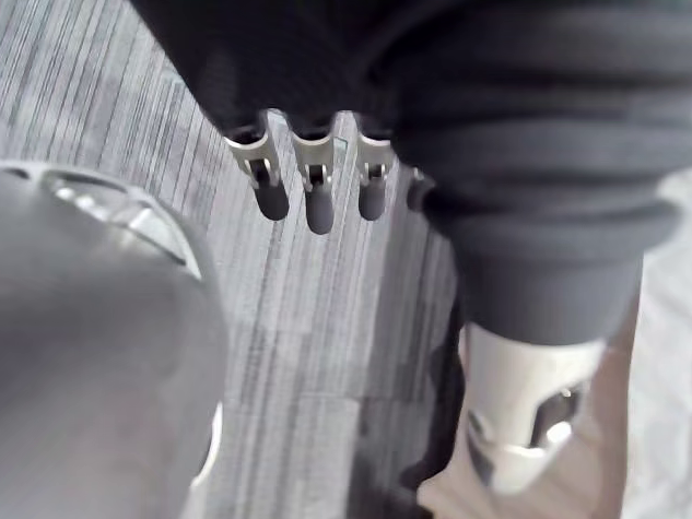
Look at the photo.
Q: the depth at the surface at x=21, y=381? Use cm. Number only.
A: 13.9
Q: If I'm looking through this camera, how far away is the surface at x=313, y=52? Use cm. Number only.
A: 6.3
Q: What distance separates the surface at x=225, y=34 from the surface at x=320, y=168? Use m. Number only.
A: 0.087
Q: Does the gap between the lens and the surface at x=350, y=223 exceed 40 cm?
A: Yes.
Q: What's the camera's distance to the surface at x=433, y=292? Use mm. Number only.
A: 709
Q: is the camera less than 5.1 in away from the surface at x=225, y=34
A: Yes.
